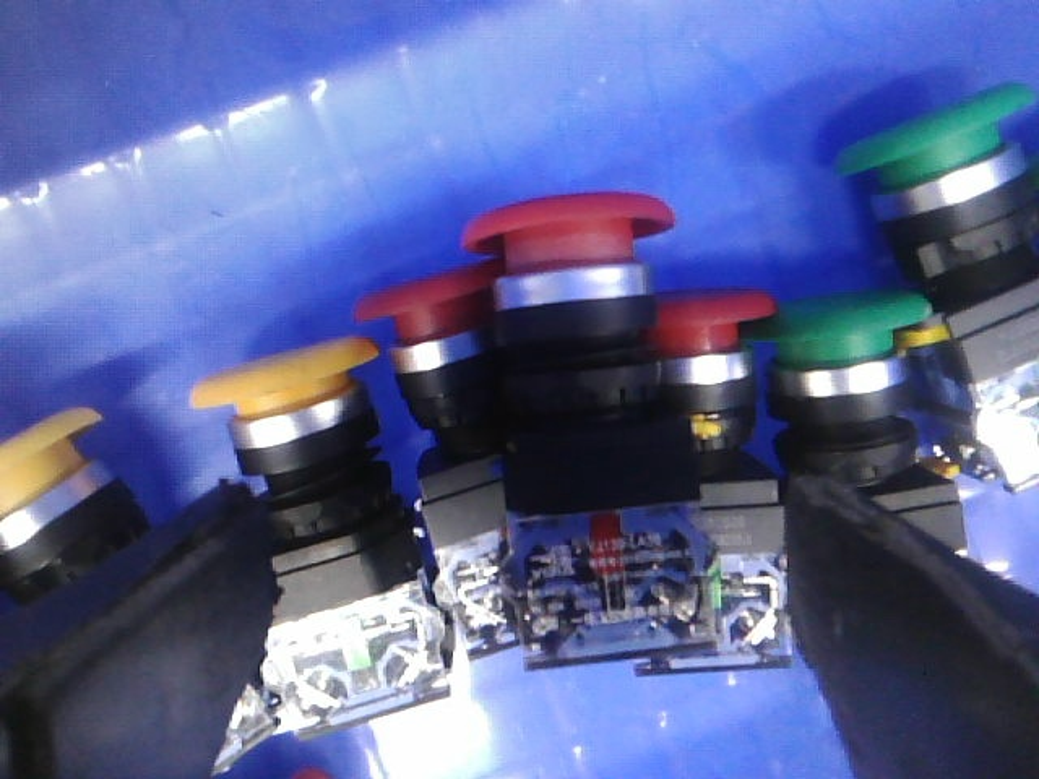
Can you estimate how wide the yellow button at [283, 382] actually is in cm?
Answer: 1.1 cm
The yellow button at [283, 382], length end to end in cm?
Answer: 3.4 cm
